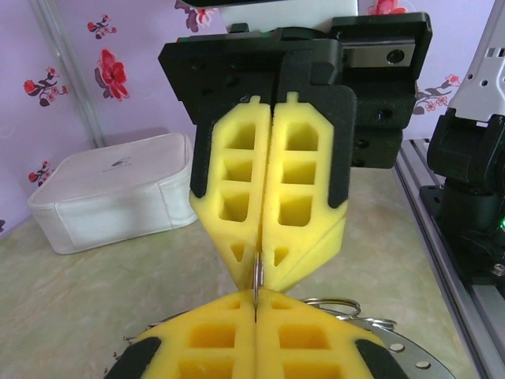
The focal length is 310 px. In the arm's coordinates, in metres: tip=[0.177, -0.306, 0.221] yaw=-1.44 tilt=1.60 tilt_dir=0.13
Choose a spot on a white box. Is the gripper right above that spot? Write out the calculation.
White box: at (113, 193)
Going straight down, the gripper lands at: (256, 286)
Error right in the picture ≈ -0.239 m
Error up in the picture ≈ 0.332 m
Picture right, in the arm's axes = (cos(yaw), sin(yaw)) = (cos(-1.44), sin(-1.44)) = (0.130, -0.991)
Picture up, in the arm's axes = (-sin(yaw), cos(yaw)) = (0.991, 0.130)
Move = error right × picture right + error up × picture up = -0.239 × (0.130, -0.991) + 0.332 × (0.991, 0.130) = (0.298, 0.280) m
New position = tip + move = (0.177, -0.306) + (0.298, 0.280) = (0.475, -0.026) m
Distance to move = √(0.298² + 0.280²) = 0.409 m
Lined up (within 0.02 m)? 0.409 ≥ 0.02, so no
